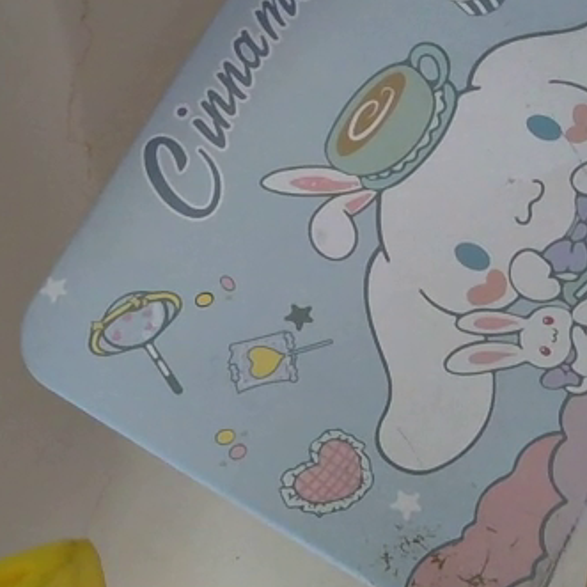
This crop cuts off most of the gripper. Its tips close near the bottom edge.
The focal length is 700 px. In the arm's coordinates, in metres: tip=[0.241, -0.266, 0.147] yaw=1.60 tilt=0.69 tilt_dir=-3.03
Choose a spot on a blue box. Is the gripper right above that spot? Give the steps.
Blue box: at (456, 245)
Where the gripper would land: (364, 533)
Gap right in the image ≈ 0.022 m
Gap up in the image ≈ 0.062 m
Image right, in the arm's axes = (cos(yaw), sin(yaw)) = (cos(1.60), sin(1.60)) = (-0.029, 1.000)
Image up, in the arm's axes = (-sin(yaw), cos(yaw)) = (-1.000, -0.029)
Move = gap right * image right + gap up * image up = 0.022 * (-0.029, 1.000) + 0.062 * (-1.000, -0.029) = (-0.063, 0.020) m
Target = tip + move = (0.241, -0.266) + (-0.063, 0.020) = (0.178, -0.246) m
Length of the move = sqrt((-0.063)^2 + 0.020^2) = 0.066 m
Lined up (within 0.02 m)? 0.066 >= 0.02, so no
